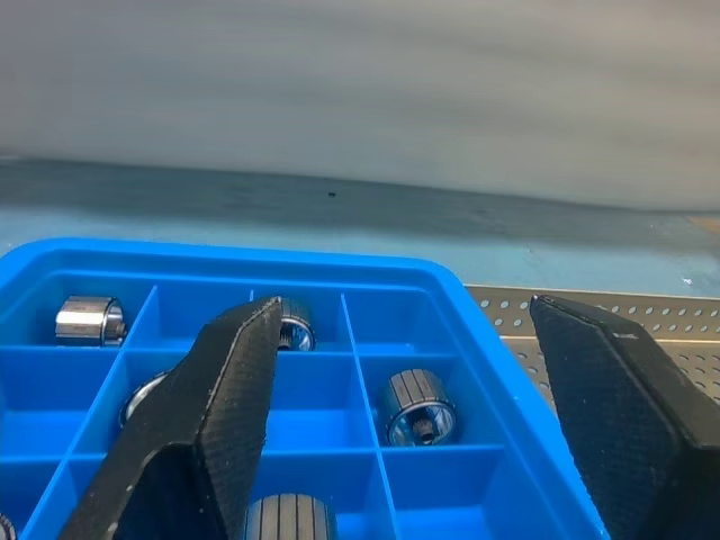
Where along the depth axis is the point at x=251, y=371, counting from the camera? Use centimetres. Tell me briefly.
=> That's 7.9 cm.
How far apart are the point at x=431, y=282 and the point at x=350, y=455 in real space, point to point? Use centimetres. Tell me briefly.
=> Best guess: 12.8 cm.
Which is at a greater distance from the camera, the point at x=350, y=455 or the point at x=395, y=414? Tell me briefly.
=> That would be the point at x=395, y=414.
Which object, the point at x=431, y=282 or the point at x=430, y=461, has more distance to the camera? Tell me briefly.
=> It's the point at x=431, y=282.
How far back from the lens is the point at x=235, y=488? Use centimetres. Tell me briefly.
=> 6.9 cm from the camera.
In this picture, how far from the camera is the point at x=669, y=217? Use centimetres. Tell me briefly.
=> The point at x=669, y=217 sits about 70.1 cm away.
